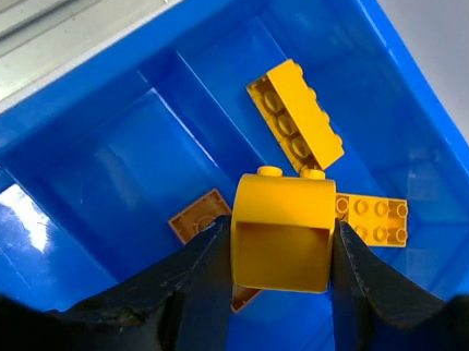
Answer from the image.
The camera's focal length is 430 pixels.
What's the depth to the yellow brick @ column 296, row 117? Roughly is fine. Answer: 24 cm from the camera.
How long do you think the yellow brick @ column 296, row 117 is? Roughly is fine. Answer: I make the yellow brick @ column 296, row 117 about 6 cm.
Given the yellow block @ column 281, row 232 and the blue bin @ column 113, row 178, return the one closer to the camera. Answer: Pretty sure it's the yellow block.
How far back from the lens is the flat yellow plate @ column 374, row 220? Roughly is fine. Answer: Estimated at 28 cm.
